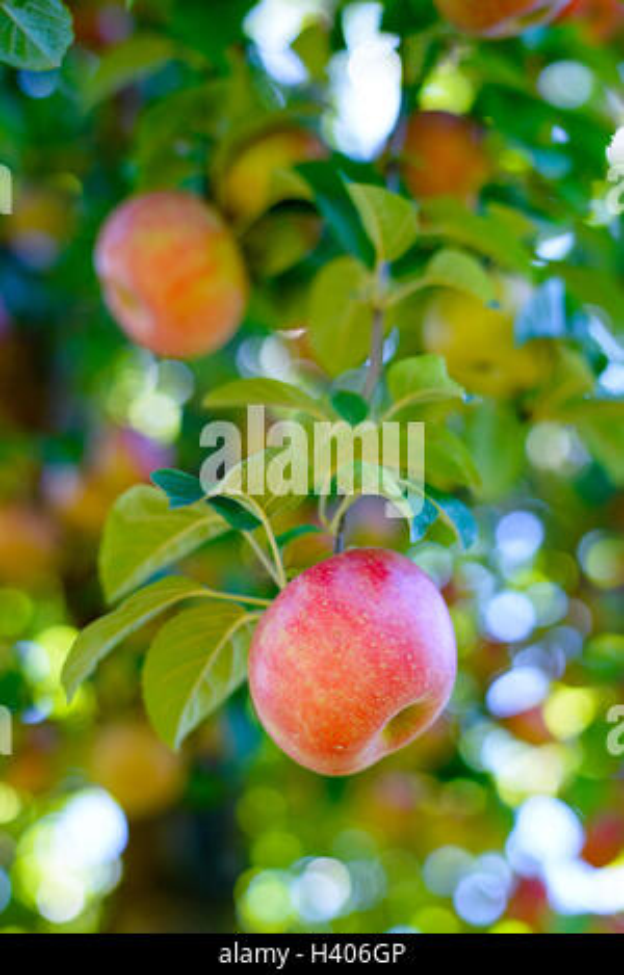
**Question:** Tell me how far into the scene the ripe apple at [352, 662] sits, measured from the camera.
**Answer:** Somewhere near 20.6 in.

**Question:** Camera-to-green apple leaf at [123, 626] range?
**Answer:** Somewhere near 22.0 in.

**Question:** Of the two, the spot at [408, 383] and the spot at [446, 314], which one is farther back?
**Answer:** The spot at [446, 314] lies farther out.

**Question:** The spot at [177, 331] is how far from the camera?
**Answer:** Somewhere near 32.4 in.

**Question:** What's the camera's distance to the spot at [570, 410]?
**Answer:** Estimated at 31.8 in.

